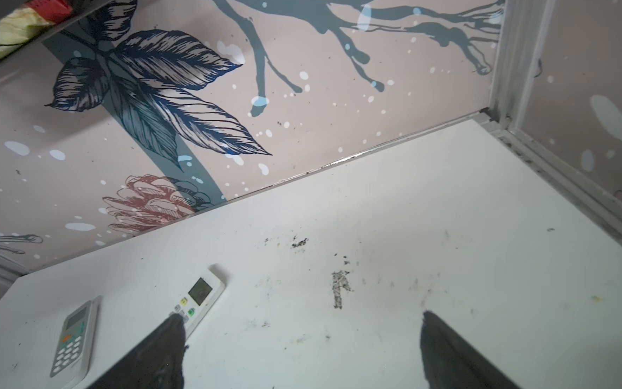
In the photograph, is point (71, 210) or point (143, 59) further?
point (71, 210)

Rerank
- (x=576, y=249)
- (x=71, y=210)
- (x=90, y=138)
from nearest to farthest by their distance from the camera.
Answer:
(x=576, y=249) < (x=90, y=138) < (x=71, y=210)

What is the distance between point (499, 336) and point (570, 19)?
1.185 ft

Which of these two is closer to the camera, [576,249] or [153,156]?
[576,249]

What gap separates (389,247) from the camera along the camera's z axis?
1.050 ft

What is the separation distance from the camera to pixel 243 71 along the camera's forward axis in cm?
37.8

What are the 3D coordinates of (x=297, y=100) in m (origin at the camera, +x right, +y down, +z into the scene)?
(-0.025, -0.156, 0.416)

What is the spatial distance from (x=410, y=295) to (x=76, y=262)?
2.369 ft

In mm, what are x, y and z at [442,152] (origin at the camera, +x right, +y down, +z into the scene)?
(214, -64, 393)

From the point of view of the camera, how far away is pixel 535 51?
1.146 ft

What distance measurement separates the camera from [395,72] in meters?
0.40

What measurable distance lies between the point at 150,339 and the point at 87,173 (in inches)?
22.59

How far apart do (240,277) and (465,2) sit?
50.1 centimetres

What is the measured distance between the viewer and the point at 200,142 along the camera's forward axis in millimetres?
452

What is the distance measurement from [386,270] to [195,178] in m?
0.41

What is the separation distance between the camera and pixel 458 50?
38.0cm

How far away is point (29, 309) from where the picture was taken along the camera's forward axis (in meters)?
0.49

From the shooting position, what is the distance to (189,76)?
377mm

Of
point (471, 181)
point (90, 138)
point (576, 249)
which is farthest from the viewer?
point (90, 138)

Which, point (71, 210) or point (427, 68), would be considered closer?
point (427, 68)

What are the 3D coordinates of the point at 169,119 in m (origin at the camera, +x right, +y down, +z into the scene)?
(-0.257, -0.127, 0.419)

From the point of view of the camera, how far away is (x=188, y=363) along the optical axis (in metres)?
0.31

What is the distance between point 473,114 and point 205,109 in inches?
19.50
